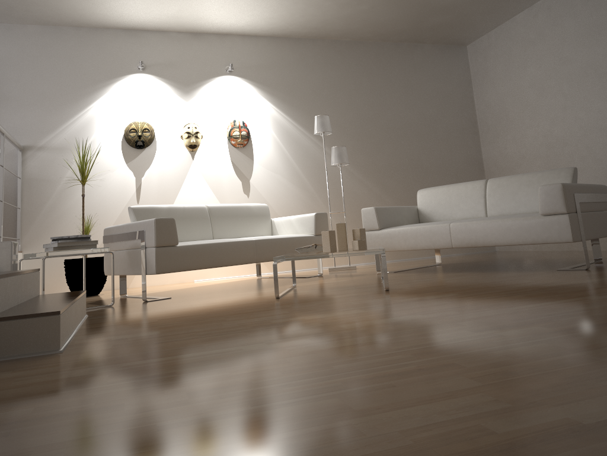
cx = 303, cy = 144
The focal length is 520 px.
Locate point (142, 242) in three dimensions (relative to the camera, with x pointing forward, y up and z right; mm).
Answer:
(3772, -709, -1169)

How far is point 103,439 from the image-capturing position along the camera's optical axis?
993 millimetres

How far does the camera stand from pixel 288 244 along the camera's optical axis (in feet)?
14.7

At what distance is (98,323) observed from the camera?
269cm

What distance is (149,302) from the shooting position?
11.9 feet

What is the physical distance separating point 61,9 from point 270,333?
446 centimetres

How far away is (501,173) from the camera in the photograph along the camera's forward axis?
6599 mm

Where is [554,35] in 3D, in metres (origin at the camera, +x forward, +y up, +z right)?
(5.73, 1.20, 2.77)

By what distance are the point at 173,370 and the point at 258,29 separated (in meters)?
5.00

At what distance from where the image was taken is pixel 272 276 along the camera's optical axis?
5.33 metres

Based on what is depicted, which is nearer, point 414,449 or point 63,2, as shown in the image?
point 414,449

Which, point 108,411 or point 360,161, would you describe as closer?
point 108,411

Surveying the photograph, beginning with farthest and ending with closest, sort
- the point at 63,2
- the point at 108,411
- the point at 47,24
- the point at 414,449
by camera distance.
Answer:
1. the point at 47,24
2. the point at 63,2
3. the point at 108,411
4. the point at 414,449

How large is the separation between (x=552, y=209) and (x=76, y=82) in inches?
185

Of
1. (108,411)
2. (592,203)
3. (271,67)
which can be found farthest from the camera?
(271,67)

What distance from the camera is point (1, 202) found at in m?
4.39

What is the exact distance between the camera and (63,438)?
3.33ft

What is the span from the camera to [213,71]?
19.7ft

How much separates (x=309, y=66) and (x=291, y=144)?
1.02 meters

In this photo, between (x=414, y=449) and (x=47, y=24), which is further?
(x=47, y=24)

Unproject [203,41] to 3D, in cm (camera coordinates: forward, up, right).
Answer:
(605, 120, -117)

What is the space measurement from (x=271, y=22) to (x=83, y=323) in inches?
159

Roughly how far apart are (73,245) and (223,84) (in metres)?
2.92
